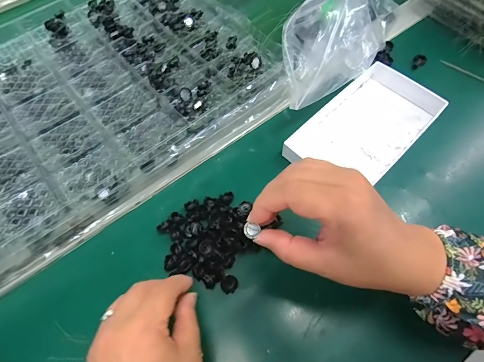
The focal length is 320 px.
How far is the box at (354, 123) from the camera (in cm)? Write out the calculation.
Opposite edges: (388, 66), (292, 162)
Actual span ≈ 15.7 cm
Apparent span = sqrt((388 - 292)^2 + (162 - 66)^2) = 136 px
Depth = focal length * actual span / apparent span = 320 * 15.7 / 136 = 36.9 cm
